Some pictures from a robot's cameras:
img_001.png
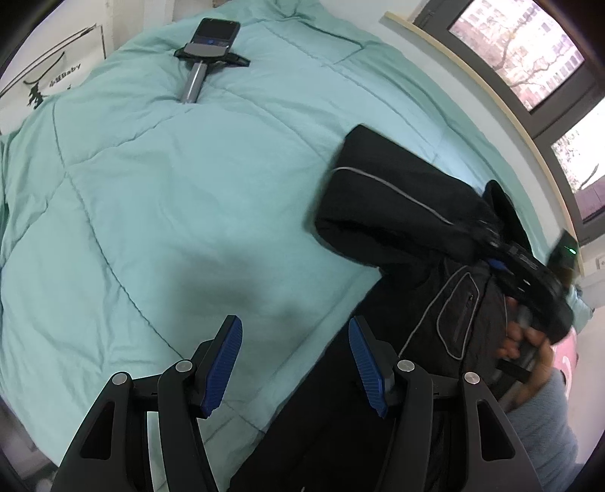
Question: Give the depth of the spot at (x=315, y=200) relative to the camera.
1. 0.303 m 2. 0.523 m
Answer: 1

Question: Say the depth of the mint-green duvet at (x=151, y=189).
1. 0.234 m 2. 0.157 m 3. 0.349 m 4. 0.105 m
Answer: 1

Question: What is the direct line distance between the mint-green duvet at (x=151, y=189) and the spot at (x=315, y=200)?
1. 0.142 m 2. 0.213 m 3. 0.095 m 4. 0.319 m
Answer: 2

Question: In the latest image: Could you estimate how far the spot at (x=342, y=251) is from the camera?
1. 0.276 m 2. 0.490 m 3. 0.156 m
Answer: 1

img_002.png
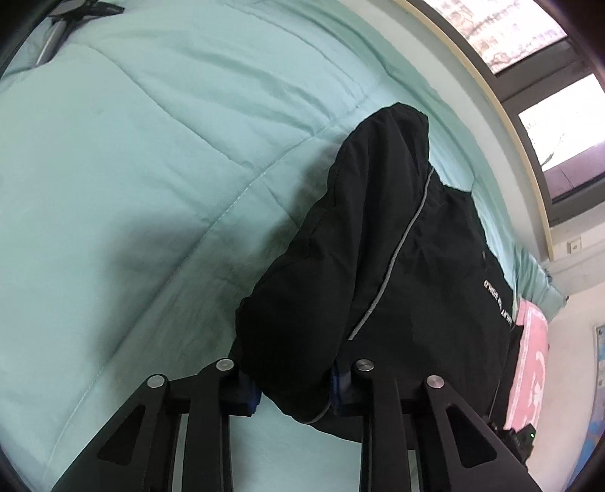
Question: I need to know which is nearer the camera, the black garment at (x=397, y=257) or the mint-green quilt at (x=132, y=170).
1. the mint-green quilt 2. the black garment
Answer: 1

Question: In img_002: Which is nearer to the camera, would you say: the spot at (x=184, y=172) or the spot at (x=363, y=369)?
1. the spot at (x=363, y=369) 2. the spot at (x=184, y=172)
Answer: 1

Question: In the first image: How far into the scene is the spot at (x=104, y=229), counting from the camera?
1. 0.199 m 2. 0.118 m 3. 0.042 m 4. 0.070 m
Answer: 1

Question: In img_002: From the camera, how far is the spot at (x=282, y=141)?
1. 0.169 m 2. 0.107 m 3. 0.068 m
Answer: 1

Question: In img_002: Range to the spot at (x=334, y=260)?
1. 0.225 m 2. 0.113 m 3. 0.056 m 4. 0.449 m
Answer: 2

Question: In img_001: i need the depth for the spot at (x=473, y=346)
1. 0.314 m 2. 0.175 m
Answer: 1

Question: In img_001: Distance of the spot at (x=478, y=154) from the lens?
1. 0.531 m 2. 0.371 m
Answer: 1

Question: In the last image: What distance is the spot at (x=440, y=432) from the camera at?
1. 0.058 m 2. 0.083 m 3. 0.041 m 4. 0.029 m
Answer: 3

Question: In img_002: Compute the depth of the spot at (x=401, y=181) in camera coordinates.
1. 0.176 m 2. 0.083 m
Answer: 1

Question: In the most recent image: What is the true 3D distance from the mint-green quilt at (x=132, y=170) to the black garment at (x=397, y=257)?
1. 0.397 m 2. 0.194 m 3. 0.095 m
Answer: 2

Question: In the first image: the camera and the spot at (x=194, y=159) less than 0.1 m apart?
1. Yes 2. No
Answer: 2

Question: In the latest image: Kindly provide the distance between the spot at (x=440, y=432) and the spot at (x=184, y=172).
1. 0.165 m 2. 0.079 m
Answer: 1

